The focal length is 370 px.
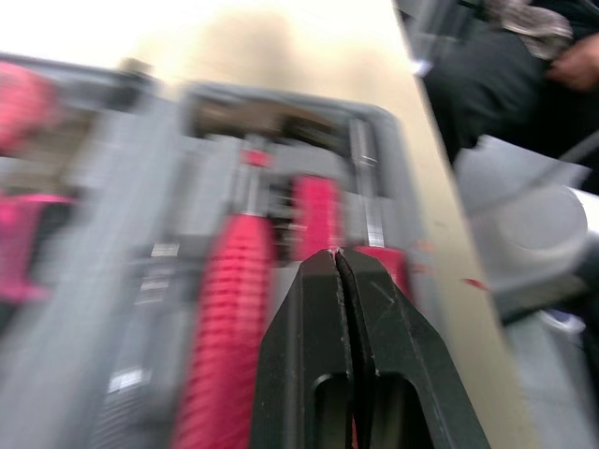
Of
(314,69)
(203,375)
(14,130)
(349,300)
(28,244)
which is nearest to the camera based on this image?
(349,300)

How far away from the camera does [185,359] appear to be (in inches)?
4.46

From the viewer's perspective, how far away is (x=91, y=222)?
13.8 centimetres

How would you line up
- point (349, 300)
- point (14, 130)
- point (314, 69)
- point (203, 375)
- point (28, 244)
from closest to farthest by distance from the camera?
point (349, 300) → point (203, 375) → point (28, 244) → point (14, 130) → point (314, 69)

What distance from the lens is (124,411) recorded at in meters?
0.099

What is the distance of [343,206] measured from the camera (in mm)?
163

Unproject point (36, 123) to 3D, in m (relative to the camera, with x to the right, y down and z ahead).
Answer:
(-0.126, -0.050, 0.170)

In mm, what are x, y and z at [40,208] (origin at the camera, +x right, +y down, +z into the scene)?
(-100, -8, 138)

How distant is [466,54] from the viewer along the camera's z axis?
0.907 metres

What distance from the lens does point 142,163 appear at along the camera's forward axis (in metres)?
0.162

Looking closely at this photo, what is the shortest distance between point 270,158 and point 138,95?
85 millimetres

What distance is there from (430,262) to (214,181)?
98mm

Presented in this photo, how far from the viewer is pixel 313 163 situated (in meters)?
0.180

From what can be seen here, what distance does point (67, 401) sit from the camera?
100mm

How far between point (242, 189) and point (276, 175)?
1.8 centimetres

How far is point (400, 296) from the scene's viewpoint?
2.76 inches

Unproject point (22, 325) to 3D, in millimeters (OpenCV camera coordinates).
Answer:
(-87, 30, 112)

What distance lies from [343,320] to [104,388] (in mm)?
79

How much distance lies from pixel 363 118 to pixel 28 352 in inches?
7.06

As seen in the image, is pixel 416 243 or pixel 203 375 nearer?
pixel 203 375

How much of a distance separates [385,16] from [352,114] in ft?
0.747

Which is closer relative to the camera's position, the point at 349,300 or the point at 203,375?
the point at 349,300
